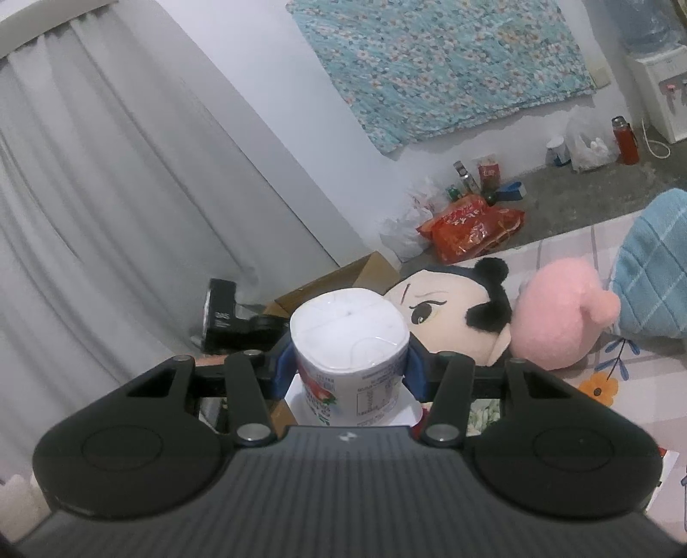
Operator: I want to know how far the surface at (311, 189) is from the camera.
Robot: 4.6 feet
Operator: Is the surface at (328, 265) more in the foreground than the wrapped tissue roll near (350, 344)?
Robot: no
Operator: How much farther from the viewer is the surface at (335, 125) than the surface at (397, 340)?
Robot: 4.9 feet
Operator: How far does the surface at (415, 258) lie from the point of view of this shot?
Robot: 5.0 feet
